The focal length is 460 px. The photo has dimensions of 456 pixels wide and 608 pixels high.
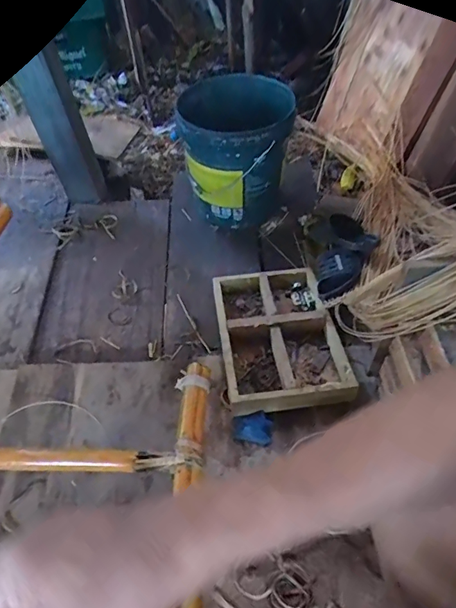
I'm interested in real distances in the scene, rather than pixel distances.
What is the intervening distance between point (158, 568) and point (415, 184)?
138.6 cm

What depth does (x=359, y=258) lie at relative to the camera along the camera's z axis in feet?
3.59

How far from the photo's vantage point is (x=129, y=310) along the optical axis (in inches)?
45.67

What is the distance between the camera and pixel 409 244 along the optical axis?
1121mm

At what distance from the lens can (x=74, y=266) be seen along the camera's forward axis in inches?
49.14

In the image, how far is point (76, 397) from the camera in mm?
984

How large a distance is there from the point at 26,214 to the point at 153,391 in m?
0.73

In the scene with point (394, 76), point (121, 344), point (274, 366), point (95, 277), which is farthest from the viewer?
point (394, 76)

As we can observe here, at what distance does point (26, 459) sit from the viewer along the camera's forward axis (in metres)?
0.62

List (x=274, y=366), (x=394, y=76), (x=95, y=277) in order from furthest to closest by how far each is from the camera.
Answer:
1. (x=394, y=76)
2. (x=95, y=277)
3. (x=274, y=366)

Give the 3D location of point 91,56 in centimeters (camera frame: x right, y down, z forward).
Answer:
(-63.2, -114.7, 213.2)

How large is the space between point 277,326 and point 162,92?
1553mm

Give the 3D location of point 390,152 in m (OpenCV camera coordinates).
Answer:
(0.545, -0.509, 1.548)

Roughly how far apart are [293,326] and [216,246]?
0.40m

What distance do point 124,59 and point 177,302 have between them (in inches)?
70.65

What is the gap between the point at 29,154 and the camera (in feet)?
4.76

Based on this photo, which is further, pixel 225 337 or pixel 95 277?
pixel 95 277

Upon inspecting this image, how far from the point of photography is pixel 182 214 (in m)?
1.40

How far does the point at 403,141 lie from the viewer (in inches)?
58.78

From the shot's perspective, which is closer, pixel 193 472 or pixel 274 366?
pixel 193 472

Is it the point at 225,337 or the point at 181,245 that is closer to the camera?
the point at 225,337

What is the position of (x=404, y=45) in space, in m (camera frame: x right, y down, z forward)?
(0.555, -0.811, 1.445)

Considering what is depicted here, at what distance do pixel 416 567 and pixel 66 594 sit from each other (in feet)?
1.33
